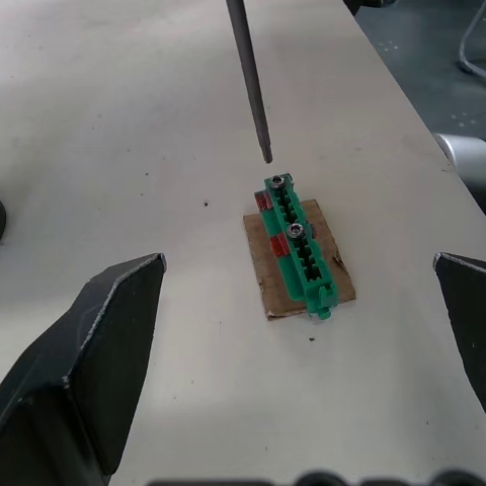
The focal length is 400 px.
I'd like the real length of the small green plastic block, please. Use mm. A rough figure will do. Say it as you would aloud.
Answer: Forty-eight millimetres
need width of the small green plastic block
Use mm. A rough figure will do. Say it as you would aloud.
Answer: Thirteen millimetres
